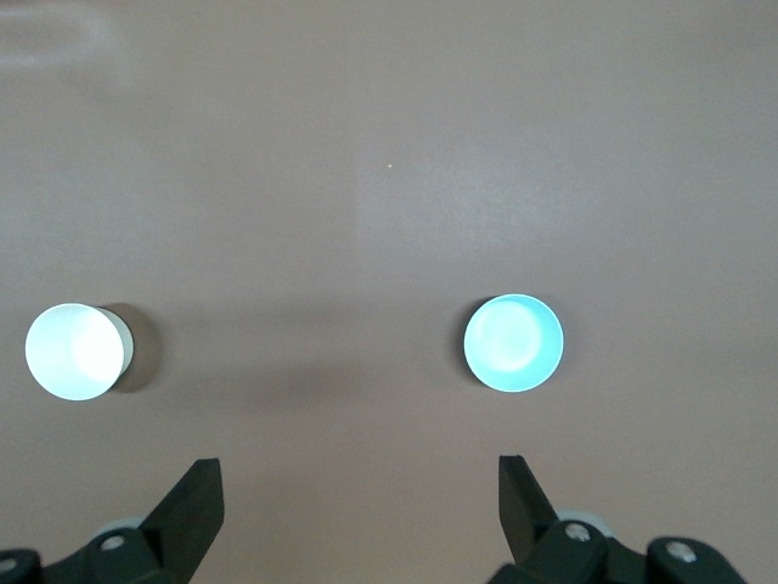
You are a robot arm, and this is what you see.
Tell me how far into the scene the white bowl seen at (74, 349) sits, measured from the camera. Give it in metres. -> 0.578 m
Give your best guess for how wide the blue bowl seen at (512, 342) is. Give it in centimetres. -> 12.2 cm
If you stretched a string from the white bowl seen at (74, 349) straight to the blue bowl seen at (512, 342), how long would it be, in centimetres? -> 54.7 cm
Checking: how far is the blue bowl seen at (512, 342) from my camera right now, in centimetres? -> 59.9 cm
